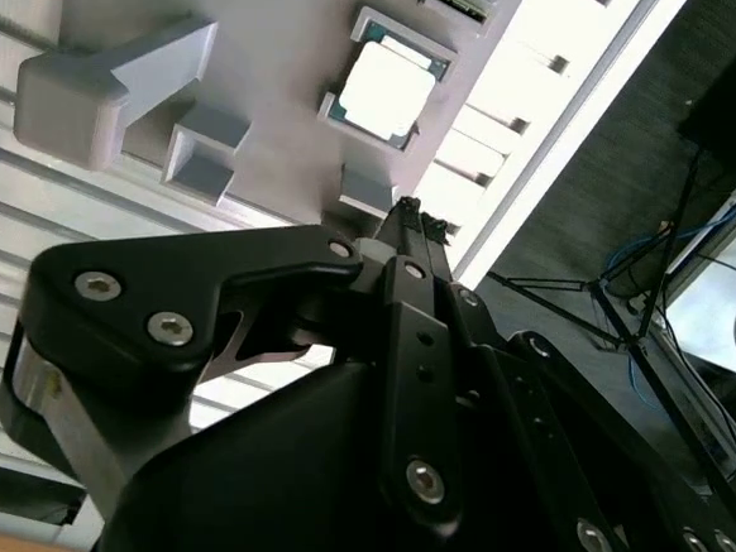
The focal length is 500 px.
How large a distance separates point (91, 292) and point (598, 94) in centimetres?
30.0

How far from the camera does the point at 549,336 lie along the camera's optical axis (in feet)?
4.924

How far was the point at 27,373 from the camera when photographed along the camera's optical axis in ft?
0.259

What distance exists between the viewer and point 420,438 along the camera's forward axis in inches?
2.76

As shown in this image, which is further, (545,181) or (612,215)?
(612,215)

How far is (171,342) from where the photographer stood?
0.071 metres

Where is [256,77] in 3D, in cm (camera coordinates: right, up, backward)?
(-6.3, 11.2, -28.1)

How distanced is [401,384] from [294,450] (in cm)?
2.0

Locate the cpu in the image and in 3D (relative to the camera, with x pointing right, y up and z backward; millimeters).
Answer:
(383, 89), at (9, 101, -269)

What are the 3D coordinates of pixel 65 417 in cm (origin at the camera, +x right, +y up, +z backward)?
(-4.5, -2.1, -7.4)

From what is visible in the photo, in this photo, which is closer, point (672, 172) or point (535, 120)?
point (535, 120)

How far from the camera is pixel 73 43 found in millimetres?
273

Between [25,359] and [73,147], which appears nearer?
[25,359]

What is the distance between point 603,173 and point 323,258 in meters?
1.256

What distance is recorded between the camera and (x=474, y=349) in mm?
103

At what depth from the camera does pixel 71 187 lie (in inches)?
12.85

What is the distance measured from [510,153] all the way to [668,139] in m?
1.056

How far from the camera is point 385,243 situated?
0.139 m
